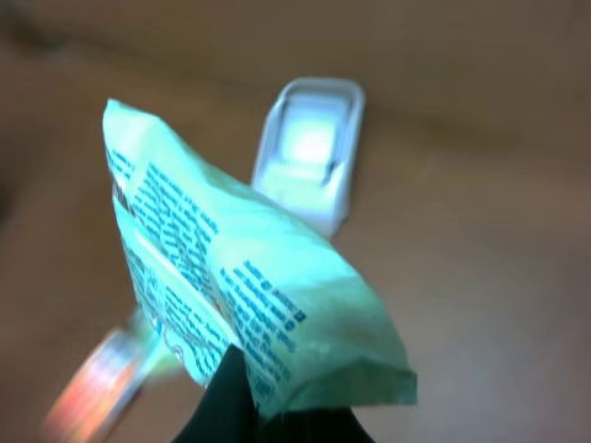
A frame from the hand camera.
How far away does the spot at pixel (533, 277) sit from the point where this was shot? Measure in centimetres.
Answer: 39cm from the camera.
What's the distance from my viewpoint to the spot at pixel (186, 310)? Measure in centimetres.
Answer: 11cm from the camera.
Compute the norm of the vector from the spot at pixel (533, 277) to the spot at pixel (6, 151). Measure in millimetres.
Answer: approx 702mm
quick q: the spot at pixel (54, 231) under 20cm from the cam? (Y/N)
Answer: N
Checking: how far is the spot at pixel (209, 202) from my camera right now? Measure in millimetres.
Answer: Its depth is about 89mm.
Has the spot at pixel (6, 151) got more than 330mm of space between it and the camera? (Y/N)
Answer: Y
